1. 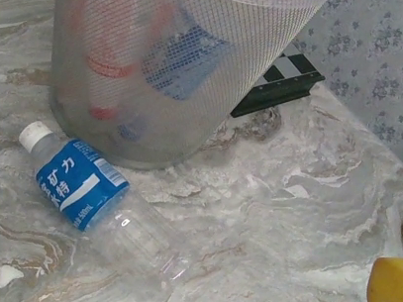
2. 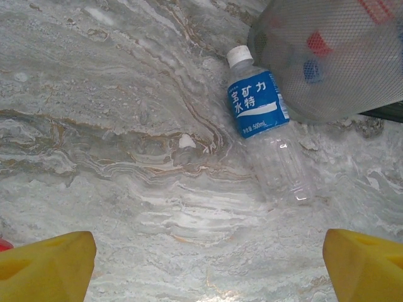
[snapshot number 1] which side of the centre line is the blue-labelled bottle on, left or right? left
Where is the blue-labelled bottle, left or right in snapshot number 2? right
